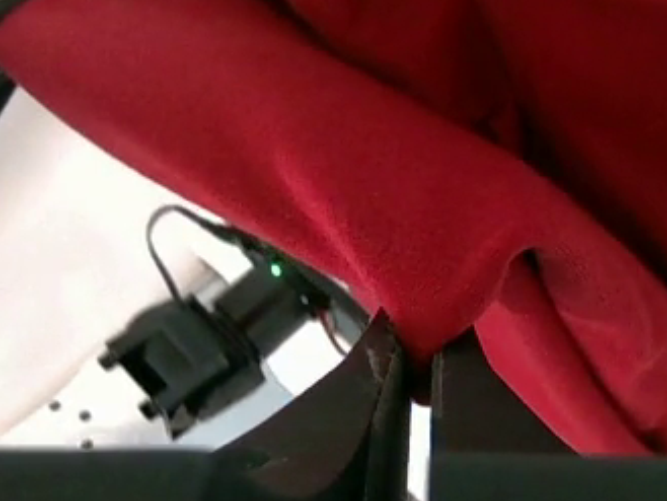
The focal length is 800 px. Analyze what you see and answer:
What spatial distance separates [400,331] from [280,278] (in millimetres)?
500

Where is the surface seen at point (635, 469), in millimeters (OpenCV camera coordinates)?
(13, 9, 32)

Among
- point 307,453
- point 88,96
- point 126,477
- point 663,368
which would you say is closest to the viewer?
point 126,477

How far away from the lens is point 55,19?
231mm

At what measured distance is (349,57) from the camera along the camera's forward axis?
0.688 ft

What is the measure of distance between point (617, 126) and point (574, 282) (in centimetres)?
5.3

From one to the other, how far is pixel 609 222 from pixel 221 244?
0.636 metres

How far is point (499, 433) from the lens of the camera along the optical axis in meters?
0.082

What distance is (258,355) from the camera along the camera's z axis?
60.7 centimetres

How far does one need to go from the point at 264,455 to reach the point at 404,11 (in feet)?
0.511

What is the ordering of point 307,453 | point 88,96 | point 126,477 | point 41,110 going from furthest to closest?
point 41,110
point 88,96
point 307,453
point 126,477

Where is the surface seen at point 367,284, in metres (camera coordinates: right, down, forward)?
(0.006, 0.006, 0.138)

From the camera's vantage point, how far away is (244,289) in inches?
24.33

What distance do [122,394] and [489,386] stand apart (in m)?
0.503

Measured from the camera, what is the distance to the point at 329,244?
15.2 centimetres

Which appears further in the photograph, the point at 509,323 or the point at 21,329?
the point at 21,329

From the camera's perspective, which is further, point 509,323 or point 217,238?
point 217,238

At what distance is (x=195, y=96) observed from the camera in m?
0.189

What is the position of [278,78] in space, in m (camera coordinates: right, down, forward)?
(-0.012, -0.039, 0.183)

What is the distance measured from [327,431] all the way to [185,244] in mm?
868

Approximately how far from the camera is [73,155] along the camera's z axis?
80.7 centimetres

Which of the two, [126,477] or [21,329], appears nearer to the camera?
[126,477]

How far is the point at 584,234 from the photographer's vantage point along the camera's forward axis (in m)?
0.150
